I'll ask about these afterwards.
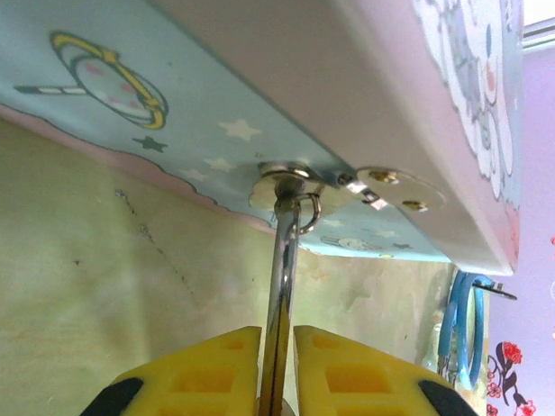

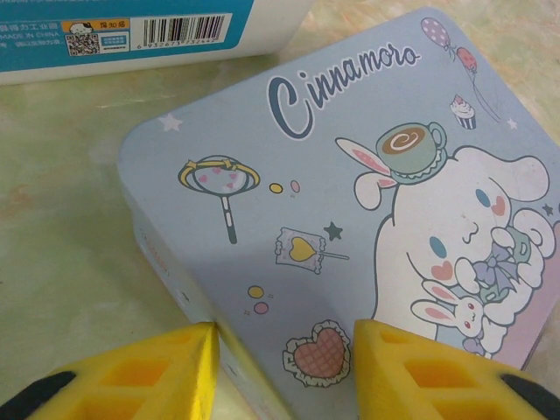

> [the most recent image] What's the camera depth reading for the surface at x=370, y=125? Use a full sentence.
The surface at x=370, y=125 is at a depth of 0.126 meters.
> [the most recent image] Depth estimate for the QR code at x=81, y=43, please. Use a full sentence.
From the lens, the QR code at x=81, y=43 is about 0.144 meters away.
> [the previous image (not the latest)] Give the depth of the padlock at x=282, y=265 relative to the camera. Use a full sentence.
Relative to the camera, the padlock at x=282, y=265 sits at a depth of 0.081 meters.
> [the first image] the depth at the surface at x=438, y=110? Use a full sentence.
The picture puts the surface at x=438, y=110 at a depth of 0.052 meters.
